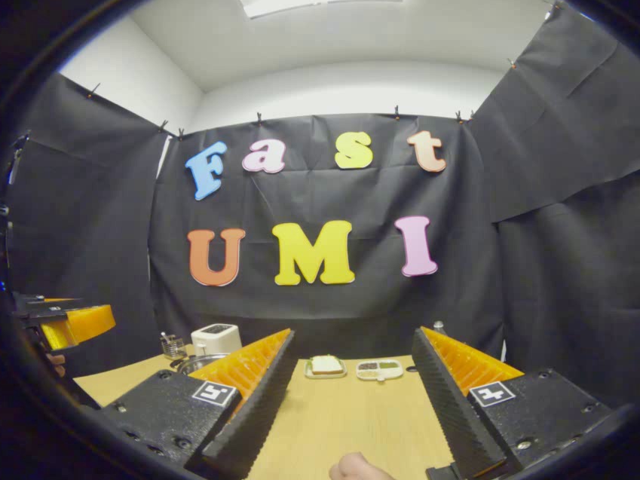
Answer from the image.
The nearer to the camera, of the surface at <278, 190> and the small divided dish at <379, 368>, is the small divided dish at <379, 368>.
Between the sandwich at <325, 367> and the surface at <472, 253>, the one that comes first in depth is the sandwich at <325, 367>.
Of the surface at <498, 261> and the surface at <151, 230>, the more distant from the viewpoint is the surface at <151, 230>.
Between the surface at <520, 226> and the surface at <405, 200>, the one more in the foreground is the surface at <520, 226>.
